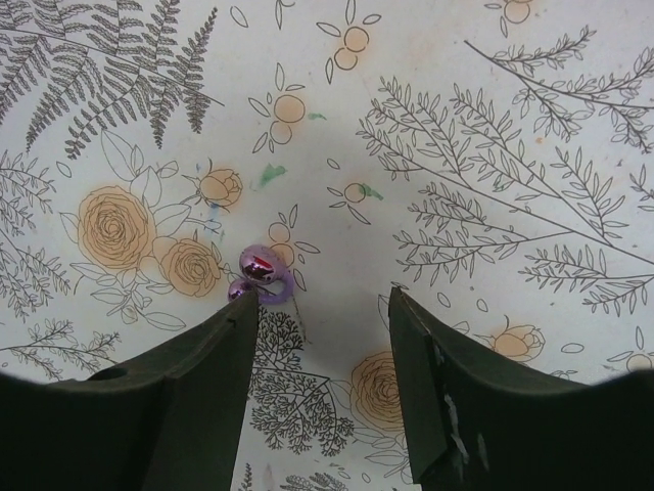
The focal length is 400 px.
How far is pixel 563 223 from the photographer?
0.15 m

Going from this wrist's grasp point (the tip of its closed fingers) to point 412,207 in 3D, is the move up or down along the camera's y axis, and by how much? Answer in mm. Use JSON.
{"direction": "up", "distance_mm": 36}

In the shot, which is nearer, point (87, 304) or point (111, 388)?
point (111, 388)

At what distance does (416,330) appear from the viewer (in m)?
0.10

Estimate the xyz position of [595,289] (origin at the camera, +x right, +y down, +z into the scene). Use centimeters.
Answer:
(10.5, 1.6, 15.5)

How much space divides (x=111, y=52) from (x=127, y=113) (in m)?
0.03

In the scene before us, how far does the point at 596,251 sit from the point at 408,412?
0.10m

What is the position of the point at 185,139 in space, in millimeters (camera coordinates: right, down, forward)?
(-61, -47, 172)

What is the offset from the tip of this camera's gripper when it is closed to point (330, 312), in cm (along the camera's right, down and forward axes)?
(0.3, 0.8, 2.6)

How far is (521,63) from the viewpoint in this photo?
0.477 ft

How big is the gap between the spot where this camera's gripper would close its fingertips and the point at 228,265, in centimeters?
5.4

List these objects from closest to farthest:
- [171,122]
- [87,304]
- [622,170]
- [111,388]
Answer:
[111,388]
[622,170]
[171,122]
[87,304]

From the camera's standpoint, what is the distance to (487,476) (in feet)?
0.21

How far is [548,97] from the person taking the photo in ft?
0.48

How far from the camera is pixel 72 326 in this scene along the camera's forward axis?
0.652 feet

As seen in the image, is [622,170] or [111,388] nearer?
[111,388]

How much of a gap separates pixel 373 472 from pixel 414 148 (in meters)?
0.15

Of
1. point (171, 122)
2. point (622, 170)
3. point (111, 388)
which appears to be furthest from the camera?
point (171, 122)

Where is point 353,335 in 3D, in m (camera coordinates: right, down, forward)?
(0.011, 0.037, 0.175)

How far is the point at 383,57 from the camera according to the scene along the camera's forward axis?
0.15 meters

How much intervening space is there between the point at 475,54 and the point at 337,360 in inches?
5.32

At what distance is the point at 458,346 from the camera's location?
9.4 centimetres

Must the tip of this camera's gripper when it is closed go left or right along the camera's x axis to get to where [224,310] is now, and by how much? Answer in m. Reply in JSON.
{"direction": "left", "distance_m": 0.030}

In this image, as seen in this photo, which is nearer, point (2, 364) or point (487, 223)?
point (487, 223)

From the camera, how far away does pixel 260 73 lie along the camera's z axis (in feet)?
0.53

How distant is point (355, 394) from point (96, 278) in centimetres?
13.4

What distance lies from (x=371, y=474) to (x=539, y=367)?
9.0 centimetres
